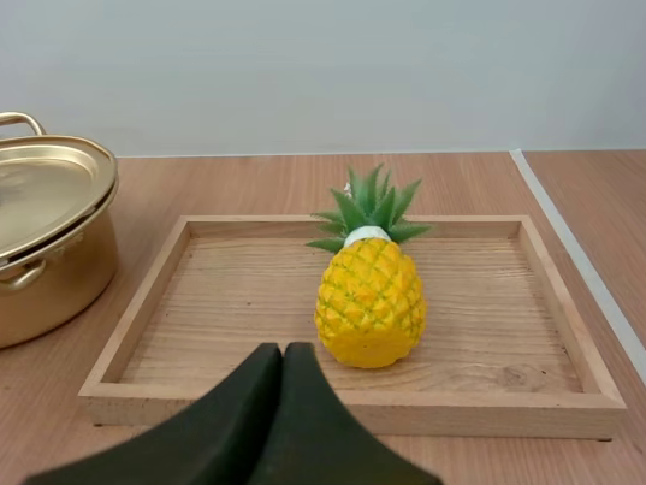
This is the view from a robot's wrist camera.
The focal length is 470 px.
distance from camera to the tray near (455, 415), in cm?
21.9 cm

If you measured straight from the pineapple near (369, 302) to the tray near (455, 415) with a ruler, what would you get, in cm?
6.7 cm

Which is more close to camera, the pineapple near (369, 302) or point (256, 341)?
The pineapple near (369, 302)

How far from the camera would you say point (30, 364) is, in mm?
280 mm

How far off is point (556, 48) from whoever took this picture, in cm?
40.3 cm

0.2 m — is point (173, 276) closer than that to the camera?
Nope

